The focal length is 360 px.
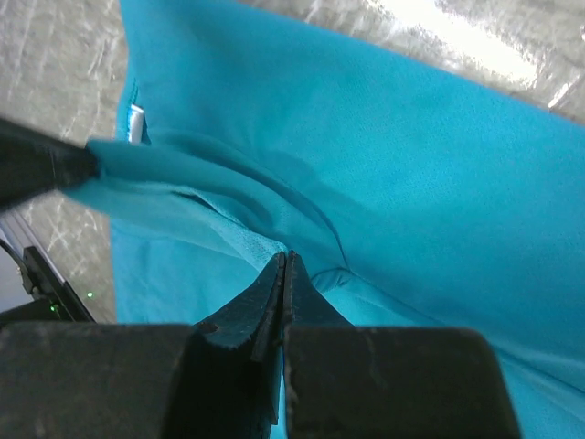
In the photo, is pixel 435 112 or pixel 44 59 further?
pixel 44 59

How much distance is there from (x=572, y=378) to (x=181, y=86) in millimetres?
241

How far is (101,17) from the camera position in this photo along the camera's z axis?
0.27m

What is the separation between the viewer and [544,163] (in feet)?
0.41

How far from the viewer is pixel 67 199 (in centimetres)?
37.2

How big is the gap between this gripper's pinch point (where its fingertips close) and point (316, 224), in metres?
0.04

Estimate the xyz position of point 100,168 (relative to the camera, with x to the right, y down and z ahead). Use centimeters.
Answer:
(-10.4, -2.5, 18.5)

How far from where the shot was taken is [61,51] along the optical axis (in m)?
0.31

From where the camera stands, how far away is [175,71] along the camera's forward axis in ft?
0.72

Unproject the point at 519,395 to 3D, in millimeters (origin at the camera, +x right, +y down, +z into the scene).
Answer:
(92, 74, 149)

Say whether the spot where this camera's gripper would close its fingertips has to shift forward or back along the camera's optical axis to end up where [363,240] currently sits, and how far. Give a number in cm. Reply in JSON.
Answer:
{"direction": "forward", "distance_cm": 2.5}

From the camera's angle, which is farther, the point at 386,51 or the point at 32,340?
the point at 386,51

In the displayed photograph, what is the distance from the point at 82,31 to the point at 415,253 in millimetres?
307

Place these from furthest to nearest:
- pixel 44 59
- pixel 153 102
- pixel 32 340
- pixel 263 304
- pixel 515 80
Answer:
1. pixel 44 59
2. pixel 153 102
3. pixel 515 80
4. pixel 263 304
5. pixel 32 340

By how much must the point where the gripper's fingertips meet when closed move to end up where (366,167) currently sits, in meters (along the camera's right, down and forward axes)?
(0.036, -0.041, 0.017)

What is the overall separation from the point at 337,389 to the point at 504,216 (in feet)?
0.43

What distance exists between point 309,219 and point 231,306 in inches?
3.83

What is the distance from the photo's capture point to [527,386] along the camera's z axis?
146 millimetres

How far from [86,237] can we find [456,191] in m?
0.36

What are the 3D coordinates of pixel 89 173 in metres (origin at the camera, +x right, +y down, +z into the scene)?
(-0.107, -0.023, 0.181)

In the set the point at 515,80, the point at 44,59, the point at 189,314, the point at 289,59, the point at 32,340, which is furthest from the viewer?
the point at 44,59

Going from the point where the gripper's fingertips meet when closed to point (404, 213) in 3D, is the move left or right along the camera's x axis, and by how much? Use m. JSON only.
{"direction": "right", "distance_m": 0.052}

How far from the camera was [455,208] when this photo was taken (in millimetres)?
147

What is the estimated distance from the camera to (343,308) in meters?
0.19

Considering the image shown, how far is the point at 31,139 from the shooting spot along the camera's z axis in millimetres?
159

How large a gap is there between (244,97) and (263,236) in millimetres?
80

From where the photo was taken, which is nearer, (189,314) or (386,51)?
(386,51)
